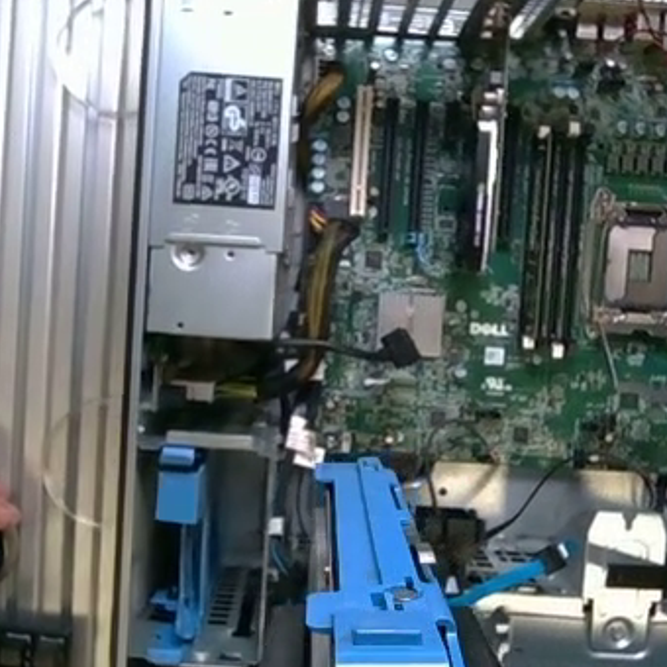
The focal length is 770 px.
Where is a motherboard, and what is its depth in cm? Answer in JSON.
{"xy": [562, 199], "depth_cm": 52.6}
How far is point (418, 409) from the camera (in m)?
0.54
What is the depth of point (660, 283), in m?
0.53
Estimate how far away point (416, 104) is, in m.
0.52
